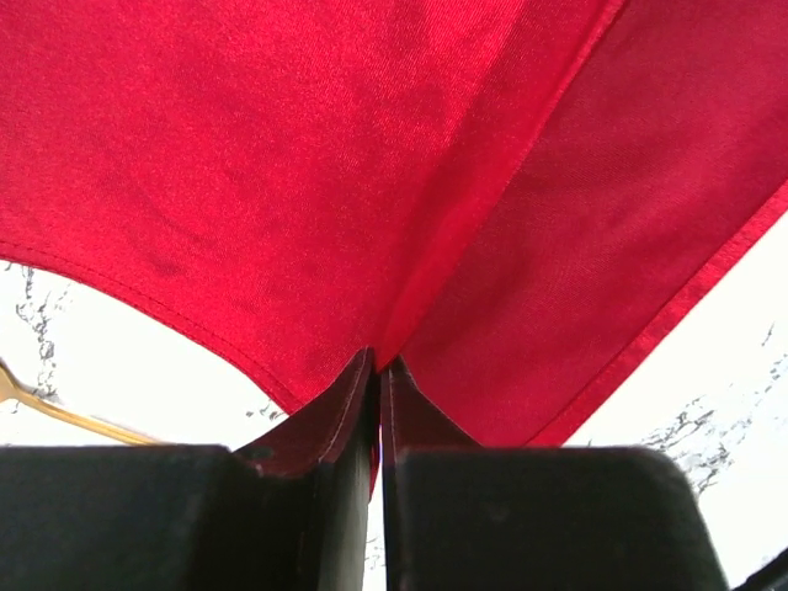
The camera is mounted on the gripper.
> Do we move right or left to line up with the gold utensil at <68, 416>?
left
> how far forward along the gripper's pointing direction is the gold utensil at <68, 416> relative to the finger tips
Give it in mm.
I'd say 10 mm.
